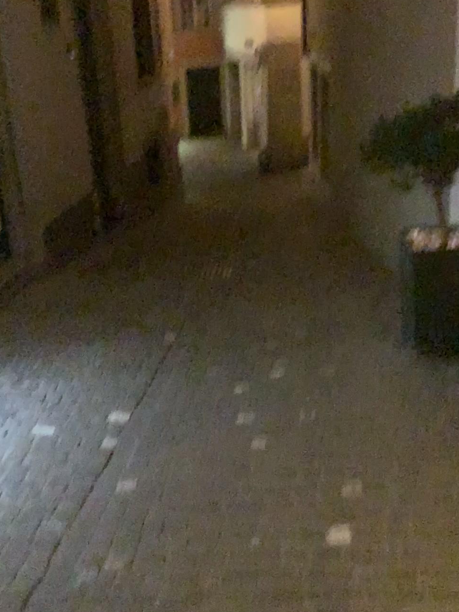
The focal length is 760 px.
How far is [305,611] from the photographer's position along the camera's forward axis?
7.92ft

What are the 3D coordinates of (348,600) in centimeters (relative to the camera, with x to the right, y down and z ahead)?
(38, 94, 246)

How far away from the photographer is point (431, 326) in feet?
14.3

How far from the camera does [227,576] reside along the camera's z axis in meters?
2.63

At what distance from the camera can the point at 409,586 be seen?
253 centimetres

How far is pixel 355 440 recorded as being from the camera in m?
3.69

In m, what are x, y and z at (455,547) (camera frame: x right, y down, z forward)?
(0.81, 0.86, 2.75)

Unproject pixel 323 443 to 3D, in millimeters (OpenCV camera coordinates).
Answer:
(453, 662, 3684)

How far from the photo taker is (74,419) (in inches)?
155

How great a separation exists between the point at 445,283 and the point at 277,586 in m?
2.29

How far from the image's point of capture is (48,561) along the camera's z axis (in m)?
2.81

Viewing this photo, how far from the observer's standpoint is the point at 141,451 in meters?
3.71

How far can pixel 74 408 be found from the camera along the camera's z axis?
4.02 metres
